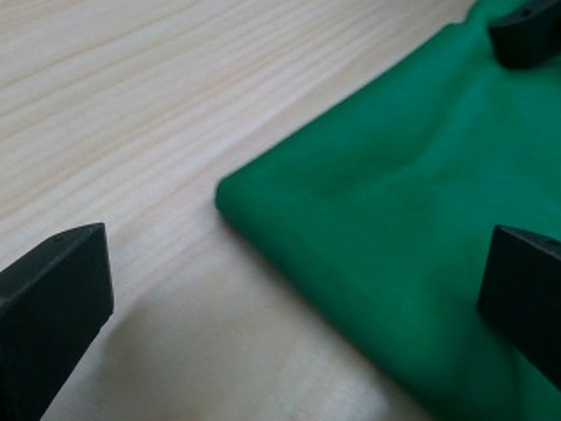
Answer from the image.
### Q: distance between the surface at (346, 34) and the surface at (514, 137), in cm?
That's roughly 8.6 cm.

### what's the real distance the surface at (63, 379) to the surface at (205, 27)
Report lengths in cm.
approx 15.2 cm

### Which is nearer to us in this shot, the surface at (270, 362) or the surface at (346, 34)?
The surface at (270, 362), by the look of it.

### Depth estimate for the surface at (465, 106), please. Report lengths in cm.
About 13.5 cm from the camera.

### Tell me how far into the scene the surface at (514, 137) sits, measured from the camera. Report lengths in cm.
12.7 cm.

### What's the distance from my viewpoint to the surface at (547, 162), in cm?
Close to 11.9 cm.

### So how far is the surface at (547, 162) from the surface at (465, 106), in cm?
3.2 cm or so.

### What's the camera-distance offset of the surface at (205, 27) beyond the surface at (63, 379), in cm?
Just about 10.3 cm.

